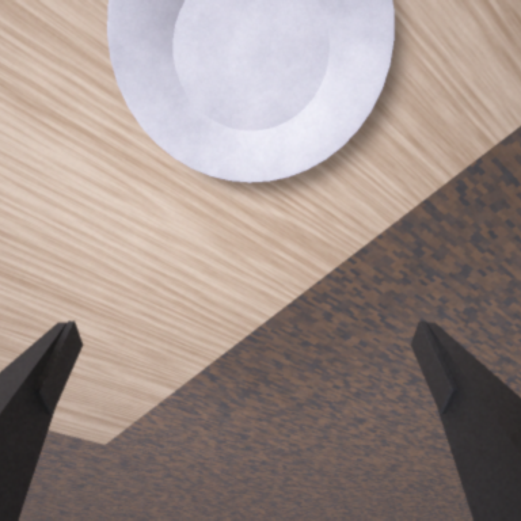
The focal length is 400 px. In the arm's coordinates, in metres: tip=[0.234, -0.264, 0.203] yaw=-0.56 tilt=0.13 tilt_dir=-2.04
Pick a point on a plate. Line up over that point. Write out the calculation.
Plate: at (250, 78)
Spot straight below the gripper: (245, 61)
Gap right in the picture ≈ 0.004 m
Gap up in the picture ≈ -0.013 m
Picture right, in the arm's axes = (cos(yaw), sin(yaw)) = (cos(-0.56), sin(-0.56)) = (0.847, -0.531)
Picture up, in the arm's axes = (-sin(yaw), cos(yaw)) = (0.531, 0.847)
Move = gap right · picture right + gap up · picture up = 0.004 · (0.847, -0.531) + (-0.013) · (0.531, 0.847) = (-0.004, -0.013) m
Goal = tip + move = (0.234, -0.264) + (-0.004, -0.013) = (0.230, -0.277) m
Distance to move = √((-0.004)² + (-0.013)²) = 0.014 m
Lined up before moving (within 0.02 m)? 0.014 < 0.02, so yes
